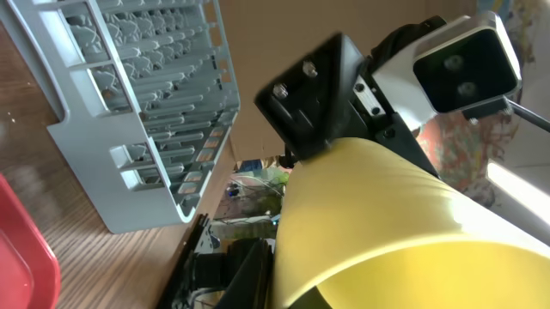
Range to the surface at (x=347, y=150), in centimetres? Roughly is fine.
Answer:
11 centimetres
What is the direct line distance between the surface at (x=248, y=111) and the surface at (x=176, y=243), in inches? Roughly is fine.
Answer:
19 inches
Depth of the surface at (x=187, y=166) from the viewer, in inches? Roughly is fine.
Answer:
19 inches
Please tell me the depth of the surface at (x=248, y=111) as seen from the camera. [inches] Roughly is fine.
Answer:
34 inches
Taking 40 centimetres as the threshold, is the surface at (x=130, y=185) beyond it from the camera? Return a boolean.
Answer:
False
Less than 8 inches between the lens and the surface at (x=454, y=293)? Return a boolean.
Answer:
True
